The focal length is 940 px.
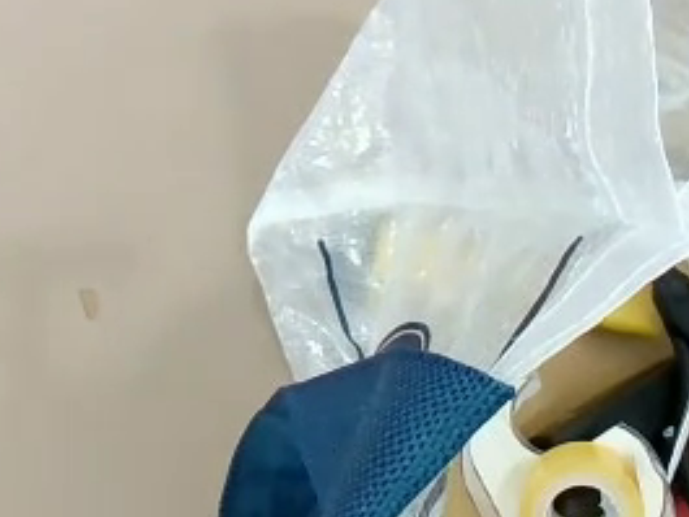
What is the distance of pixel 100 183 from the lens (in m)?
0.378

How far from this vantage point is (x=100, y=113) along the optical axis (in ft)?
1.246

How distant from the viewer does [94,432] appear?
14.59 inches

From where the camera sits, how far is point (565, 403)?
0.344 metres

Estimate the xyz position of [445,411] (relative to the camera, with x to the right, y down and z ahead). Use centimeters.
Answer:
(1.3, 1.9, 11.6)

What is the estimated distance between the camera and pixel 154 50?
384 millimetres

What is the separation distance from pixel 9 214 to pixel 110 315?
0.060m

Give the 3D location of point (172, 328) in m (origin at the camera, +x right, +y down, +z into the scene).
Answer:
(-0.069, 0.028, 0.377)

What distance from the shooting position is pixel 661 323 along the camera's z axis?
0.344m

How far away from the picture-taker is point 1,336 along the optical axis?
1.211 feet

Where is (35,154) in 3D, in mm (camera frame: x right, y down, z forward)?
(-128, -44, 376)

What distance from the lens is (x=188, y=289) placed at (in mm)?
379

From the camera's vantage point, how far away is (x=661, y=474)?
330 mm
